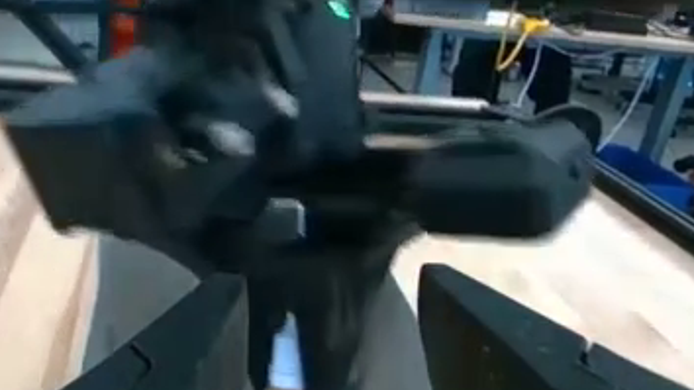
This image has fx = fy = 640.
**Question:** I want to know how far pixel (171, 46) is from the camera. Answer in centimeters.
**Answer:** 17.5 centimeters

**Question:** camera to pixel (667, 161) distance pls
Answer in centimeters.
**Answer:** 321.8 centimeters

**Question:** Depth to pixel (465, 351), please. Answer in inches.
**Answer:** 3.5 inches

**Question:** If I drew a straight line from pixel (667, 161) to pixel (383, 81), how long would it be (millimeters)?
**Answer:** 1545 millimeters

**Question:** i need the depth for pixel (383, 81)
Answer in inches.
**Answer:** 151.3 inches

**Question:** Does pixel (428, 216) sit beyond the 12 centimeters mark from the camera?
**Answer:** yep

